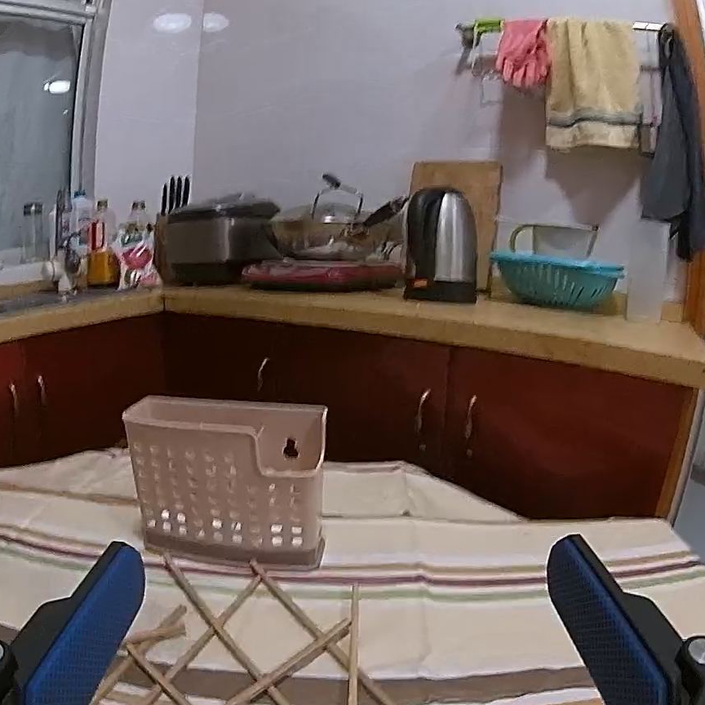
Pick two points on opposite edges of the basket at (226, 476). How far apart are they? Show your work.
Actual span ≈ 15.5 cm
Edge pixels: (218, 561), (228, 402)
Span in the image = √((228 − 218)² + (561 − 402)²) = 159 px
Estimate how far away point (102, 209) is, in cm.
131.3
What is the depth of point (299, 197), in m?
1.537
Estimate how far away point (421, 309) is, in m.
0.851
